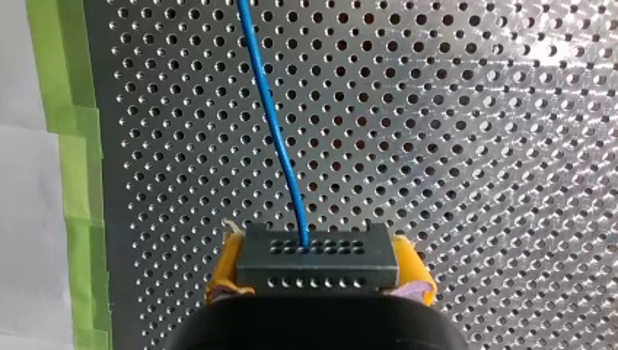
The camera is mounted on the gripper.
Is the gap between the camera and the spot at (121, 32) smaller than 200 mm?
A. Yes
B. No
B.
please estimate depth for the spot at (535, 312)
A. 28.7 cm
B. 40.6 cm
B.
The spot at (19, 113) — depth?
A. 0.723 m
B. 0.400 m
B.
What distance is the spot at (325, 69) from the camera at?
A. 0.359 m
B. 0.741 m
A.
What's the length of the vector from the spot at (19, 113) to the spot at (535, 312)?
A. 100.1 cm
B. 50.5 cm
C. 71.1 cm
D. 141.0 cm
B.
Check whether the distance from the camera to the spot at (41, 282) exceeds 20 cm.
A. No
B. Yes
B.
